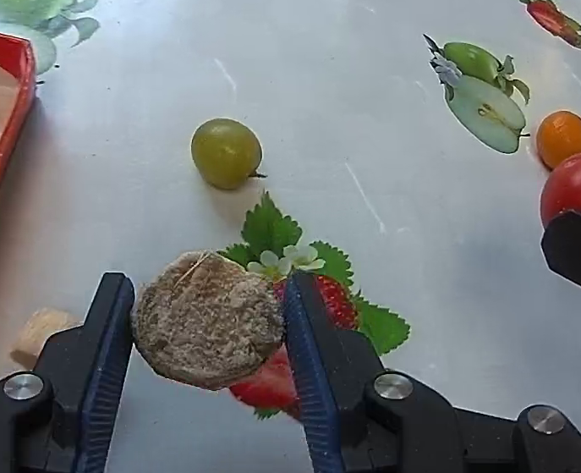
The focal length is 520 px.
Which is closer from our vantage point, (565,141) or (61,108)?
(61,108)

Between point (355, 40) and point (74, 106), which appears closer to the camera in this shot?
point (74, 106)

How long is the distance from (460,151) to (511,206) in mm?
39

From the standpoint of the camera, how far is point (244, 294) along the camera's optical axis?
0.374ft

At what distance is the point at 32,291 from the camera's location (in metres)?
0.164

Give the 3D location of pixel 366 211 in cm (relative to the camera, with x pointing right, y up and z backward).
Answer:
(3.3, 1.0, -22.3)

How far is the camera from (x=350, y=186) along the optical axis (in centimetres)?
22.7

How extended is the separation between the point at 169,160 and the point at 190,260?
0.102 m

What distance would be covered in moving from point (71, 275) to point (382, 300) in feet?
0.386

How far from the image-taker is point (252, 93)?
23.8 cm

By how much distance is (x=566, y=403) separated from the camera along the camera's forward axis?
204 mm

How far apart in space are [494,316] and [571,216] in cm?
9.3

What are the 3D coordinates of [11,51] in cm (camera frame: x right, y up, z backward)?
(-11.3, 7.4, -18.0)

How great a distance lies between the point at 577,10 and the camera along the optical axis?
0.414 metres

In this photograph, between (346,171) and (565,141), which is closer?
(346,171)

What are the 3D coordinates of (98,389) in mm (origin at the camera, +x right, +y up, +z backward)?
(-31, -27, -81)

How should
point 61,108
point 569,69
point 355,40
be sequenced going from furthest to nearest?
point 569,69, point 355,40, point 61,108

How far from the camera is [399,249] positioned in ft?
0.717

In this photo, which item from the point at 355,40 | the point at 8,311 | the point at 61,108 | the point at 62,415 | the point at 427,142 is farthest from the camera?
the point at 355,40

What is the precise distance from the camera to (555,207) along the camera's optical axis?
0.465 ft

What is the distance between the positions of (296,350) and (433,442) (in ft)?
0.130

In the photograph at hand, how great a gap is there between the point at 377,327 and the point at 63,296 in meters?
0.115

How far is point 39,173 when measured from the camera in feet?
0.611
